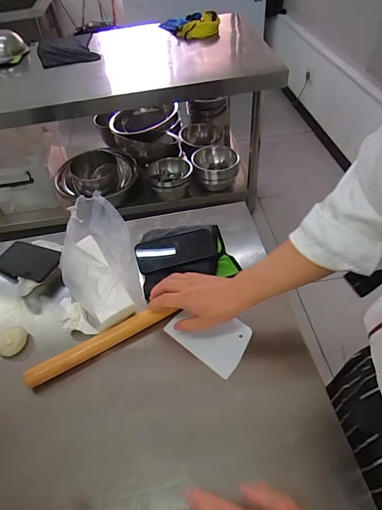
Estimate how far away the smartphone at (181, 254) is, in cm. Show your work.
Edge pixels: (135, 255), (217, 246)
Physical size across the line of sight ~ 16.0 cm
Apparent size = sqrt((217 - 135)**2 + (255 - 246)**2) = 82 px
Focal length ~ 340 px
Depth = focal length * physical size / apparent size = 340 * 16.0 / 82 = 66.3 cm
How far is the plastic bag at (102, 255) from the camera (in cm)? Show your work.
Edge pixels: (80, 196), (107, 329)
Physical size across the line of sight ~ 24.0 cm
Apparent size = sqrt((107 - 80)**2 + (329 - 196)**2) = 136 px
Depth = focal length * physical size / apparent size = 340 * 24.0 / 136 = 60.0 cm
